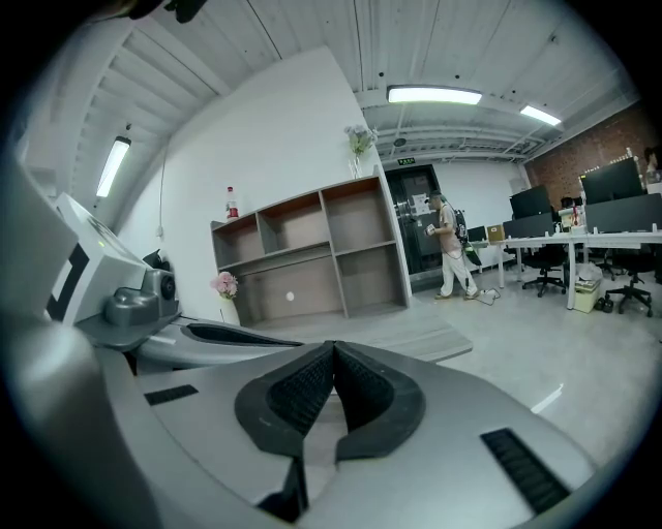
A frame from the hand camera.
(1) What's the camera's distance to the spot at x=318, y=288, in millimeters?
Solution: 783 mm
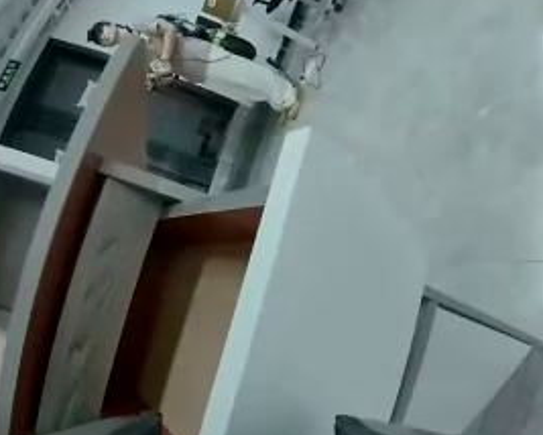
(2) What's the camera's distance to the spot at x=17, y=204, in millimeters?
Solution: 495 mm
